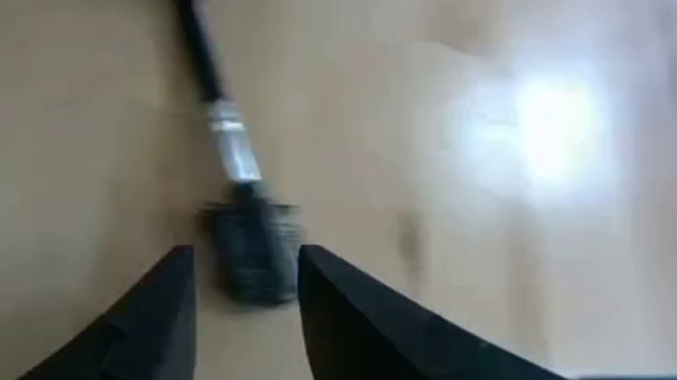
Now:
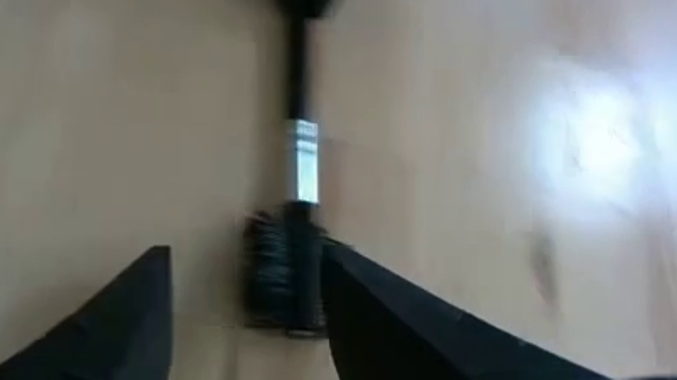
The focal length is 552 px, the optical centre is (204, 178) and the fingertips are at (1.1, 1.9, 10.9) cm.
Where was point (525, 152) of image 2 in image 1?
[401, 135]
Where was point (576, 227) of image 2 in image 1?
[446, 206]
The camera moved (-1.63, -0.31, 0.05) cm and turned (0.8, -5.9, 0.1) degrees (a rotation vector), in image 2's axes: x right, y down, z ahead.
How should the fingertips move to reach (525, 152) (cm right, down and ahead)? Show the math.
In image 1: (401, 135)
Lens distortion: small
Without the rotation = (401, 135) rotated by (-0.8, 5.9, -0.1) degrees = (467, 141)
Parallax in x = 467 − 525 = -58 px
Pixels from centre = 467 − 204 = 263 px
Depth = (focal length × move right − pixels from centre × move ahead) ÷ parallax = (552 × (-1.63) − 263 × 0.05) ÷ (-58) = (-899.76 − 13.15) ÷ (-58) = -912.91 ÷ (-58) = 15.7 cm
Right of the camera ≈ 9.3 cm
Down from the camera ≈ -0.7 cm
From the fingertips = (right, down, depth) − fingertips = (9.3, -0.7, 15.7) − (1.1, 1.9, 10.9) = (8.2, -2.6, 4.8) cm
Would the fingertips close on that exact spot? no
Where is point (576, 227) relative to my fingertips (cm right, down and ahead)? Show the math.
In image 1: (446, 206)
Lens distortion: small
Without the rotation = (446, 206) rotated by (-0.8, 5.9, -0.1) degrees = (518, 215)
Parallax in x = 518 − 576 = -58 px
Pixels from centre = 518 − 204 = 314 px
Depth = (focal length × move right − pixels from centre × move ahead) ÷ parallax = (552 × (-1.63) − 314 × 0.05) ÷ (-58) = (-899.76 − 15.7) ÷ (-58) = -915.46 ÷ (-58) = 15.8 cm
Right of the camera ≈ 10.8 cm
Down from the camera ≈ 1.4 cm
From the fingertips = (right, down, depth) − fingertips = (10.8, 1.4, 15.8) − (1.1, 1.9, 10.9) = (9.7, -0.5, 4.9) cm
Would the fingertips close on that exact spot? no
